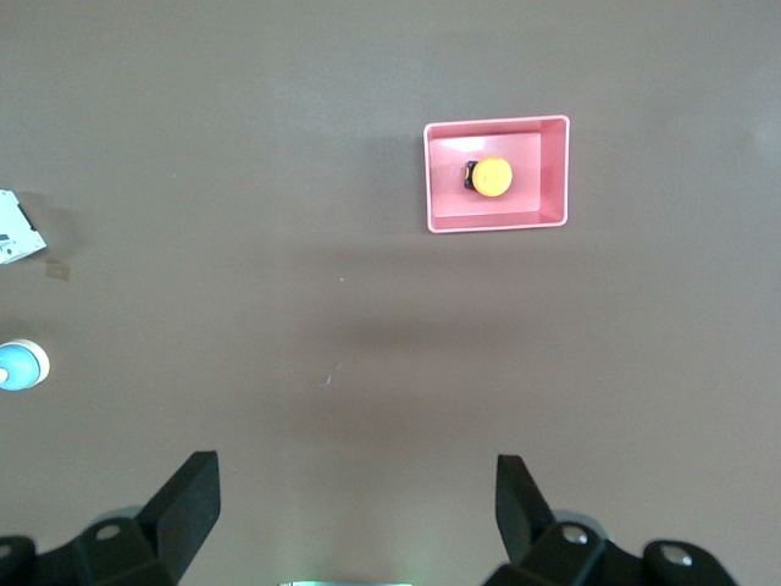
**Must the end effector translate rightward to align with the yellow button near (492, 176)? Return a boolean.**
true

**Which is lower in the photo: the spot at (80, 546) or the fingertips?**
In the photo, the spot at (80, 546) appears lower than the fingertips.

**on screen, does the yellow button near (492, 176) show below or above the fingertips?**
The yellow button near (492, 176) appears above the fingertips in the photo.

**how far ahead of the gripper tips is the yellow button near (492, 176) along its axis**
0.319 m or so.

